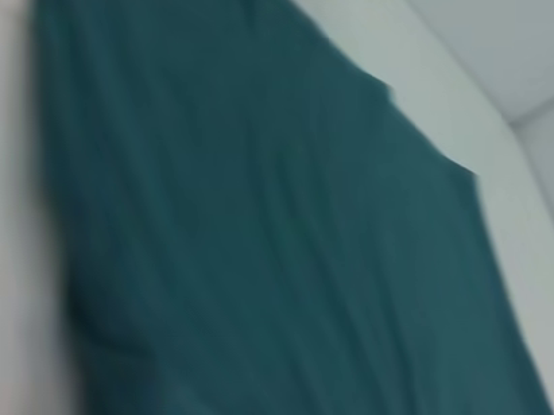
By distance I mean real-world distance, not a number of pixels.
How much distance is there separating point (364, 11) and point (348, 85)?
8.52 inches

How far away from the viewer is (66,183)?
0.993ft

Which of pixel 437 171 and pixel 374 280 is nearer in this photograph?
pixel 374 280

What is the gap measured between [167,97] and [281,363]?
14.2cm

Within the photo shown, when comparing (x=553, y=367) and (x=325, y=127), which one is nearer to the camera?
(x=325, y=127)

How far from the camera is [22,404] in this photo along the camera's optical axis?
246 mm

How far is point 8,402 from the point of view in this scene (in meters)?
0.242

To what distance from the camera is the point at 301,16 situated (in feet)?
2.144

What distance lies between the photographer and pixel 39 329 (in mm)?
267

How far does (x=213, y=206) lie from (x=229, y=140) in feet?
0.205

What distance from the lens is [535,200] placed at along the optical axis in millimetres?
1114

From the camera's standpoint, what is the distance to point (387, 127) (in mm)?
694

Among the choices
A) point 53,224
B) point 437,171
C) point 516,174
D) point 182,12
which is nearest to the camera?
point 53,224

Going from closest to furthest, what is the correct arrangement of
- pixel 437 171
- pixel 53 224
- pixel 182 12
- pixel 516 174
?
pixel 53 224, pixel 182 12, pixel 437 171, pixel 516 174

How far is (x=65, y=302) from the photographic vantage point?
0.918ft

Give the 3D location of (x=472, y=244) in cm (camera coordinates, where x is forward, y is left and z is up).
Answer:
(73.3, -17.1, -3.2)

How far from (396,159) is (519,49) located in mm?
552

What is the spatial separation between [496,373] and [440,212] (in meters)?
0.148

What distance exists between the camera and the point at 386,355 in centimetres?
47.2

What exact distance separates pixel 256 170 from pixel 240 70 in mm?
82

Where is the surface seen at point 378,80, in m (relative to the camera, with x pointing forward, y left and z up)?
(0.719, -0.088, 0.111)

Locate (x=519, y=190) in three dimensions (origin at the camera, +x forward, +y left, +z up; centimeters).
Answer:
(105.5, -30.4, 2.1)

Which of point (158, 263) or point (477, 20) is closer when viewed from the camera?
point (158, 263)
